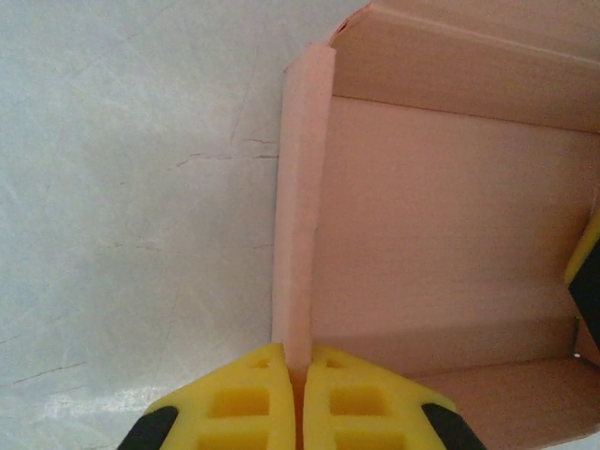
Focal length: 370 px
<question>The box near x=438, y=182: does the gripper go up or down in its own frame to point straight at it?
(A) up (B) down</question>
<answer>(A)</answer>
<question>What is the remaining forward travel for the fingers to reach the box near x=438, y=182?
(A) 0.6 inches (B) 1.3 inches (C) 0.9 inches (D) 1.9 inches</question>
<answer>(D)</answer>
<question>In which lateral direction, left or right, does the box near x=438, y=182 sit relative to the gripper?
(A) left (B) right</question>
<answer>(B)</answer>
